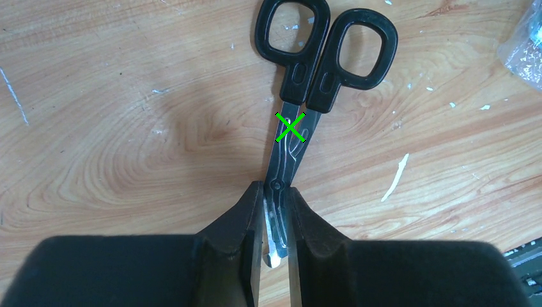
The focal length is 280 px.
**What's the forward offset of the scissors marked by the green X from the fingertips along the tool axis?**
Around 1.7 centimetres to go.

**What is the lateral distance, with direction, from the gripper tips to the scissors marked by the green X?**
Roughly 0.8 centimetres right for the scissors marked by the green X.

